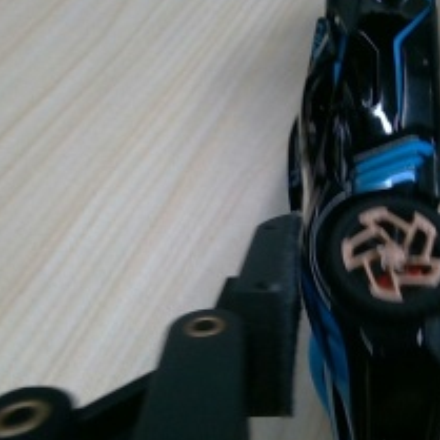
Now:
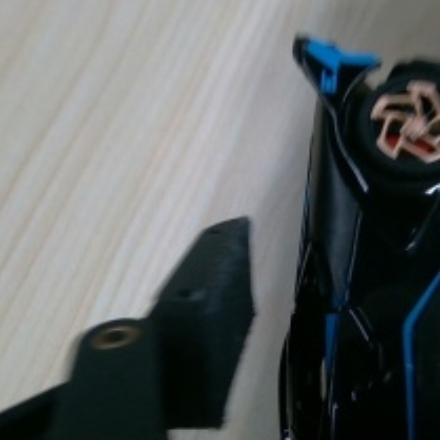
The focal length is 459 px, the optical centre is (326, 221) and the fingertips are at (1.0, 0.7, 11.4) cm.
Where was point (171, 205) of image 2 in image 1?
[150, 164]
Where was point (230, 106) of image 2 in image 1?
[216, 90]
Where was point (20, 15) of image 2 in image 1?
[33, 12]
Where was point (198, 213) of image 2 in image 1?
[175, 172]
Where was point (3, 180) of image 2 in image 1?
out of view
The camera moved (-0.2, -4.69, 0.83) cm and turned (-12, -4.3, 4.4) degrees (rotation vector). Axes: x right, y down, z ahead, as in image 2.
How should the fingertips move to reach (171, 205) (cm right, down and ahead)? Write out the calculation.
Same point in image 1: (150, 164)
Lens distortion: small
With the camera's turn undone = (150, 164) rotated by (12, 4.3, -4.4) degrees = (174, 78)
Shift in y = 78 - 205 = -127 px
Pixels from centre = 78 - 221 = -143 px
Depth = (focal length * move down - pixels from centre * move ahead) / shift = (459 * (-4.69) - (-143) * 0.83) / (-127) = (-2152.71 - (-118.69)) / (-127) = -2034.02 / (-127) = 16.0 cm
Right of the camera = (x - centre x) * depth / focal length = (171 - 326) * 16.0 / 459 = -5.4 cm
Down from the camera = (y - centre y) * depth / focal length = (205 - 221) * 16.0 / 459 = -0.6 cm
Offset = (right, down, depth) - fingertips = (-5.4, -0.6, 16.0) - (1.0, 0.7, 11.4) = (-6.4, -1.3, 4.6) cm
Is that point where the fingertips would close? no
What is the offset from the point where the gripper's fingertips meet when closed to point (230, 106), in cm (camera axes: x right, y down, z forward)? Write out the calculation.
Same point in image 1: (216, 90)
Lens distortion: small
With the camera's turn undone = (216, 90) rotated by (12, 4.3, -4.4) degrees = (230, -10)
Shift in y = -10 - 106 = -116 px
Pixels from centre = -10 - 221 = -231 px
Depth = (focal length * move down - pixels from centre * move ahead) / shift = (459 * (-4.69) - (-231) * 0.83) / (-116) = (-2152.71 - (-191.73)) / (-116) = -1960.98 / (-116) = 16.9 cm
Right of the camera = (x - centre x) * depth / focal length = (230 - 326) * 16.9 / 459 = -3.5 cm
Down from the camera = (y - centre y) * depth / focal length = (106 - 221) * 16.9 / 459 = -4.2 cm
Offset = (right, down, depth) - fingertips = (-3.5, -4.2, 16.9) - (1.0, 0.7, 11.4) = (-4.5, -4.9, 5.5) cm
Is that point where the fingertips would close? no
